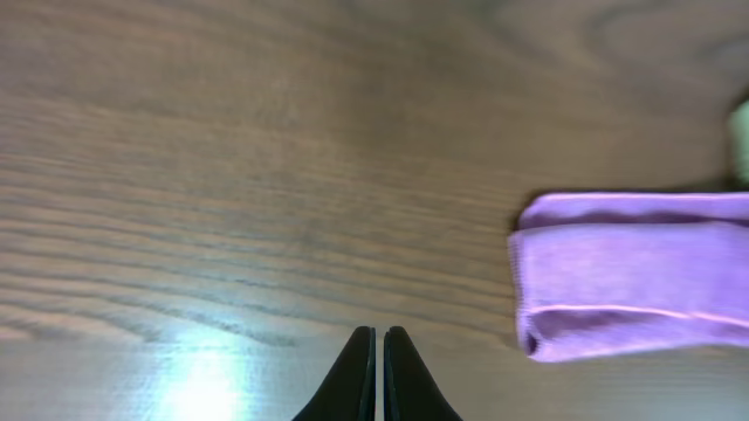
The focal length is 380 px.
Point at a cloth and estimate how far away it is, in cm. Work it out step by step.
Location: (630, 259)
Opposite edges: (629, 193), (629, 352)
Size in pixels = 352 - 193 = 159 px
True size ≈ 12.6 cm
Distance from the camera = focal length × true size / size in pixels = 380 × 12.6 / 159 = 30.1 cm
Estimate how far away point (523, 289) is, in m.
0.285
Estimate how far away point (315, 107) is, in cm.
25.5
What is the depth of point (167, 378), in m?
0.239
